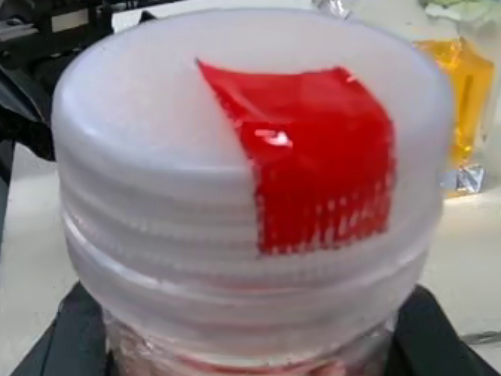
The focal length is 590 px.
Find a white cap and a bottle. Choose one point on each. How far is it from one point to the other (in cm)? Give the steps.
White cap: pixel (179, 256), depth: about 5.3 cm
Bottle: pixel (260, 355), depth: about 5.7 cm
Gap in the image plane: about 1.3 cm
Depth gap = 5.7 - 5.3 = 0.4 cm
Total distance = sqrt(gap in the image plane^2 + depth gap^2) = sqrt(1.3^2 + 0.4^2) = 1.4 cm
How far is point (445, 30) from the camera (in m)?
0.284
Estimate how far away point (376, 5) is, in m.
0.293
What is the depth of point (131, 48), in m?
0.067
